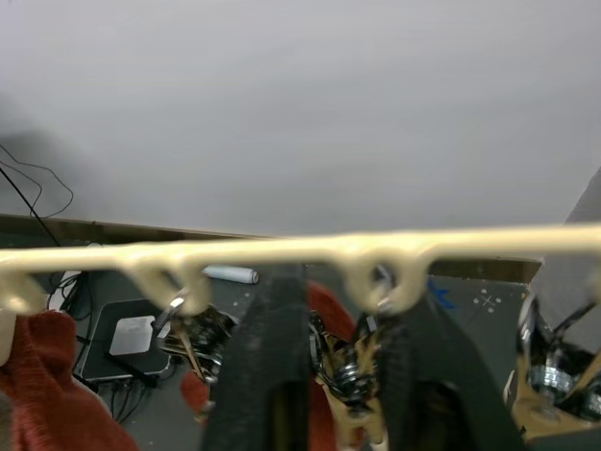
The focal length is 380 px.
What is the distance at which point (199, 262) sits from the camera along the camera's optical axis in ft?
0.249

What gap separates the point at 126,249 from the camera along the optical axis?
7.7cm

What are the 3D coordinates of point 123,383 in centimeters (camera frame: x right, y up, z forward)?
(-43.1, -38.5, 91.2)

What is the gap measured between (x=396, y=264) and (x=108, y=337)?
1069 mm

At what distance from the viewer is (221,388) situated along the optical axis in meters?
0.064

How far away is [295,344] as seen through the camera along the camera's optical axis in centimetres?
6.5

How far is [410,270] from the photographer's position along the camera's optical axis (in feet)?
0.233

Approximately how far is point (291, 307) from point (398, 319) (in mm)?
21

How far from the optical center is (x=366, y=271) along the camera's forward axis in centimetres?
7.2

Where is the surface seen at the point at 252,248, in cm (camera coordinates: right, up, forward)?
(-0.9, -0.5, 7.6)

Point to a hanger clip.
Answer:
(351, 378)

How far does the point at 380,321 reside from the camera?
0.075 metres

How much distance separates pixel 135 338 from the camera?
95.7cm
